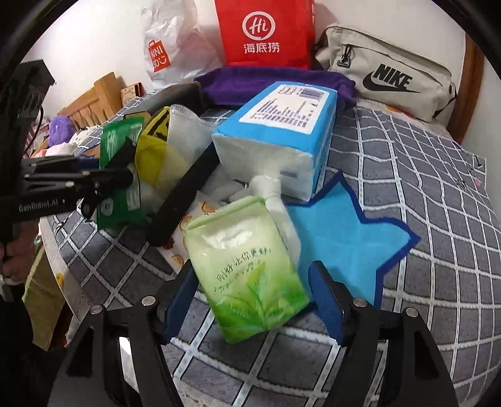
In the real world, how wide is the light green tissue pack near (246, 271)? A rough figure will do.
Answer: 5 centimeters.
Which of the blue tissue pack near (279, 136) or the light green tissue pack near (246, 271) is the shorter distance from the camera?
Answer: The light green tissue pack.
